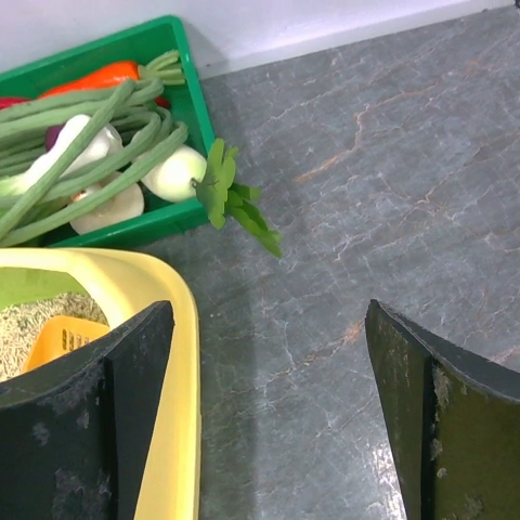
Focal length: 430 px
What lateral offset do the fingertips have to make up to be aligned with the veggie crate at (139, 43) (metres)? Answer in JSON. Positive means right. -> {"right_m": -0.145}
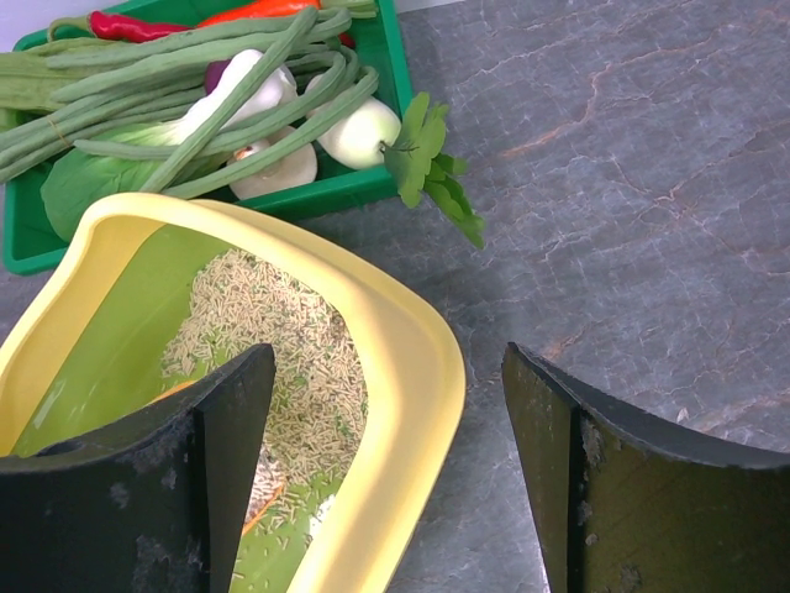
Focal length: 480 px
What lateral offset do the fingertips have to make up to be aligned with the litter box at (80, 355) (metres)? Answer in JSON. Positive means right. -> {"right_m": -0.218}
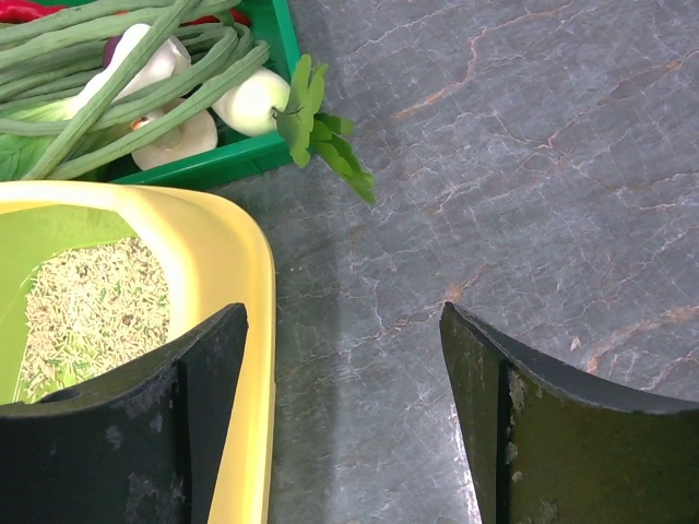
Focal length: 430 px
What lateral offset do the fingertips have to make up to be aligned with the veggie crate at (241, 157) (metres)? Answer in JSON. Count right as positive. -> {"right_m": -0.078}
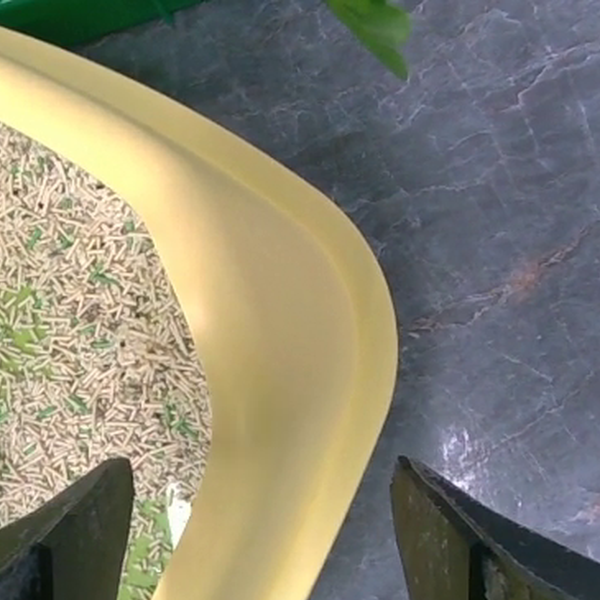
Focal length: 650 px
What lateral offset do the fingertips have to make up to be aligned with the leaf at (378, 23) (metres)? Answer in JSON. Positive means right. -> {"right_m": 0.040}
